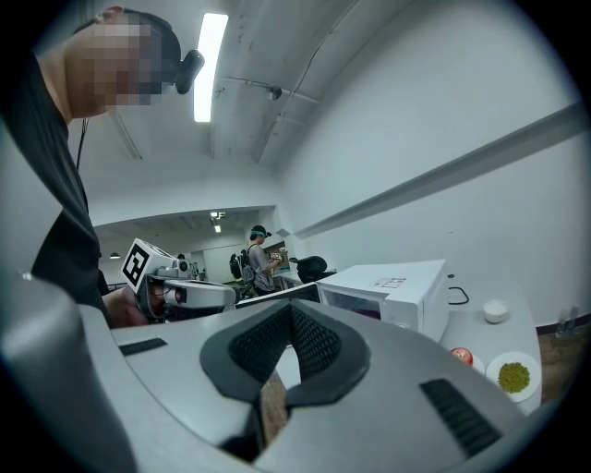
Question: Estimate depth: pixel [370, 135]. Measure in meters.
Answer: 1.111 m

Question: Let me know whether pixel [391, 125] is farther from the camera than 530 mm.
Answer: yes

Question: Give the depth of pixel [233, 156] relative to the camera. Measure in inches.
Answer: 102.2 in

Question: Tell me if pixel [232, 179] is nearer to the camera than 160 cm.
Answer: no

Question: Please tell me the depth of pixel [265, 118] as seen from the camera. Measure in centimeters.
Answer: 192.5 cm

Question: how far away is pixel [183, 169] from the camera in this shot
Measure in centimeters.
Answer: 209.7 cm

